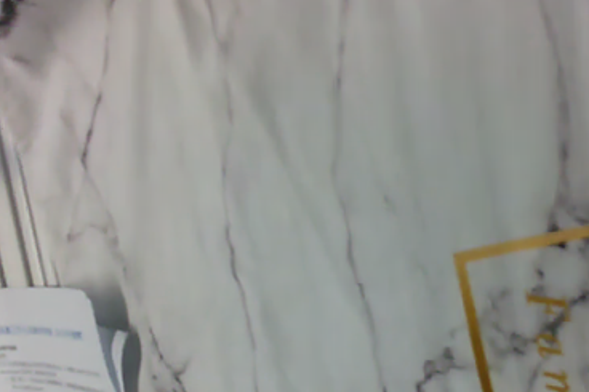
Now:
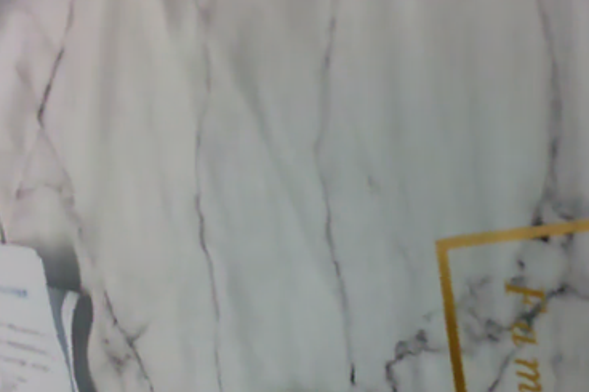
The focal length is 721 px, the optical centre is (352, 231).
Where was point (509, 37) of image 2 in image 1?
[509, 44]
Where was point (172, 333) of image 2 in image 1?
[213, 364]
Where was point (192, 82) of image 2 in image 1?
[216, 117]
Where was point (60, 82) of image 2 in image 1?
[99, 129]
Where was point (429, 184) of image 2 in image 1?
[444, 198]
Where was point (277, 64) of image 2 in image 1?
[292, 93]
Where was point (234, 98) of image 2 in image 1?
[254, 129]
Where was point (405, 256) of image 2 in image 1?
[426, 273]
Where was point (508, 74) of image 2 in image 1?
[511, 81]
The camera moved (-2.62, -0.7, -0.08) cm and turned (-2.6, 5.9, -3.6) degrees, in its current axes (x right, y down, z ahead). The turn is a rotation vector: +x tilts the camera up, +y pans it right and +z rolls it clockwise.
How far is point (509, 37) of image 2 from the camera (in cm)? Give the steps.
In image 1: (509, 44)
Lens distortion: small
Without the rotation = (509, 44) rotated by (2.6, -5.9, 3.6) degrees = (446, 20)
Disparity in x = 446 - 509 = -63 px
Pixels from centre = 446 - 352 = 94 px
Depth = (focal length × move right - pixels from centre × move ahead) / disparity = (721 × (-2.62) - 94 × (-0.08)) / (-63) = (-1889.02 - (-7.52)) / (-63) = -1881.5 / (-63) = 29.9 cm
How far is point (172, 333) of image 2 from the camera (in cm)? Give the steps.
In image 1: (213, 364)
Lens distortion: small
Without the rotation = (213, 364) rotated by (2.6, -5.9, 3.6) degrees = (128, 322)
Disparity in x = 128 - 172 = -44 px
Pixels from centre = 128 - 352 = -224 px
Depth = (focal length × move right - pixels from centre × move ahead) / disparity = (721 × (-2.62) - (-224) × (-0.08)) / (-44) = (-1889.02 - 17.92) / (-44) = -1906.94 / (-44) = 43.3 cm
